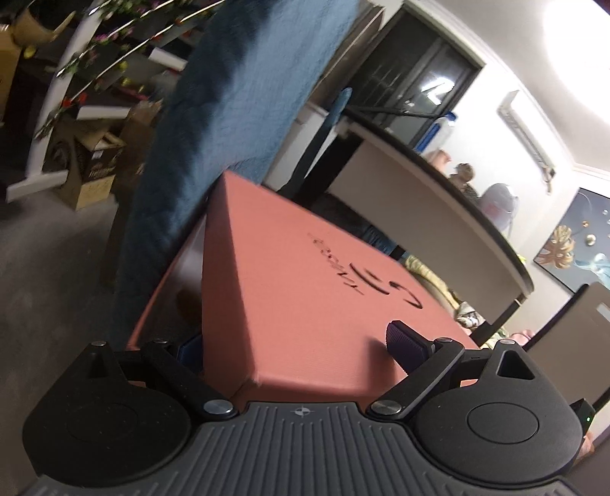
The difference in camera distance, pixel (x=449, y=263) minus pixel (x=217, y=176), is 397 mm.
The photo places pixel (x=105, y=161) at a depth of 809 mm.
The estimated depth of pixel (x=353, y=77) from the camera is 2037 mm.
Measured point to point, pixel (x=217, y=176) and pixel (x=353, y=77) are 2335 mm apart.
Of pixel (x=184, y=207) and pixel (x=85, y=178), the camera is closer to pixel (x=184, y=207).
